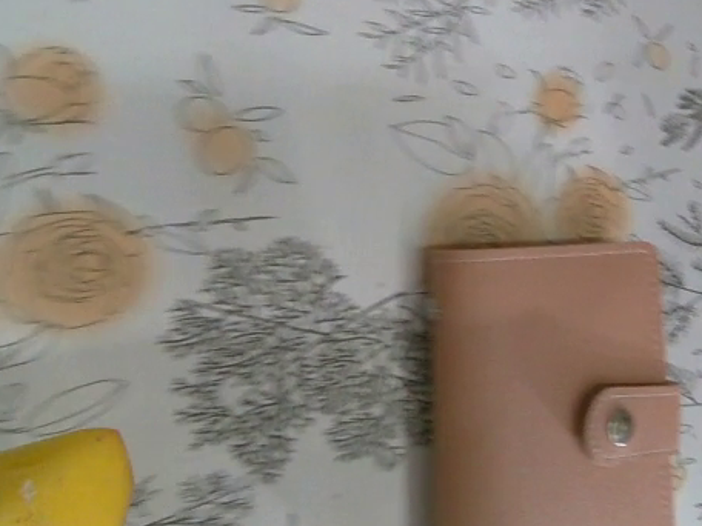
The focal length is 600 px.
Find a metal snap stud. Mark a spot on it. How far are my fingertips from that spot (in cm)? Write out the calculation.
Where the fingertips would meet: pixel (426, 452), depth ≈ 9.4 cm
Metal snap stud: pixel (619, 423), depth ≈ 16.7 cm
Ahead = object depth - fingertip depth = 16.7 - 9.4 = 7.3 cm
Right of the fingertips ≈ 5.5 cm
Down from the fingertips ≈ 1.9 cm
Total distance = sqrt(ahead^2 + right^2 + down^2) = sqrt(7.3^2 + 5.5^2 + 1.9^2) = 9.3 cm
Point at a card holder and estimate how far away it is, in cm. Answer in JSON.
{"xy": [558, 408], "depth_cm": 16.3}
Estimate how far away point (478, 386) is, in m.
0.156
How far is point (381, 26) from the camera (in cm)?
16.5
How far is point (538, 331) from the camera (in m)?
0.162
